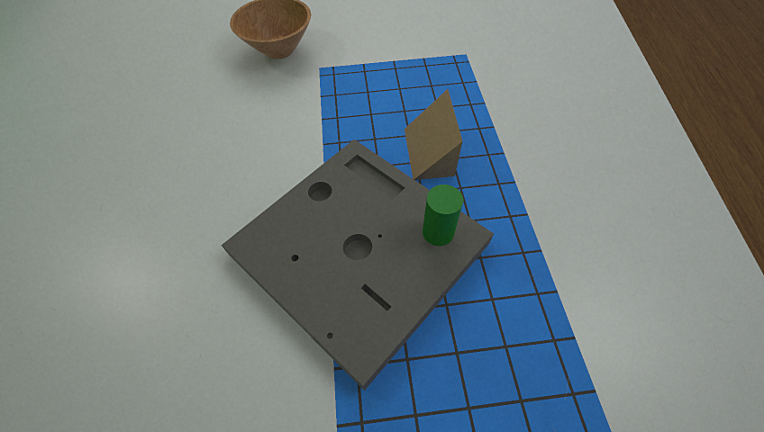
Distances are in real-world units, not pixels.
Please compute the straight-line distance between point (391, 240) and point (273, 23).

Approx. 0.402 metres.

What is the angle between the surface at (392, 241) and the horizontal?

Approx. 0°.

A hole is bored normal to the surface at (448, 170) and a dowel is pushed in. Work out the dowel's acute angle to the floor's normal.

Approx. 90°.

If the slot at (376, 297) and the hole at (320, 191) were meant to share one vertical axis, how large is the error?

Approx. 0.130 metres.

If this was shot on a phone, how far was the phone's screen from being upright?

Approx. 58°.

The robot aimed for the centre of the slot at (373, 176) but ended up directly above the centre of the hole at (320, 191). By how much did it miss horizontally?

Approx. 0.059 metres.

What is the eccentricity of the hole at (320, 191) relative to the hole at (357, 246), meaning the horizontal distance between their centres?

Approx. 0.078 metres.

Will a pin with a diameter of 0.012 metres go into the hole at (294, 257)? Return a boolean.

False

